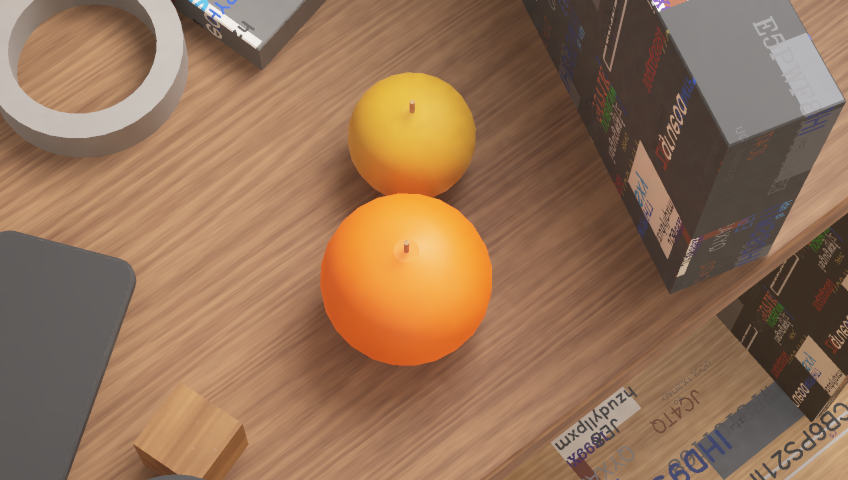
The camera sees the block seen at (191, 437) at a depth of 85 centimetres.
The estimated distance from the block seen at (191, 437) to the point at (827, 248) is 74 centimetres.
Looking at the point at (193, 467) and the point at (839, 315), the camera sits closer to the point at (193, 467).
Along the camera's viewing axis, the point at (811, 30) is 97 centimetres out.
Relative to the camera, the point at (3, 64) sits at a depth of 93 centimetres.
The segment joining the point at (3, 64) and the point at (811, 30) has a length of 42 centimetres.
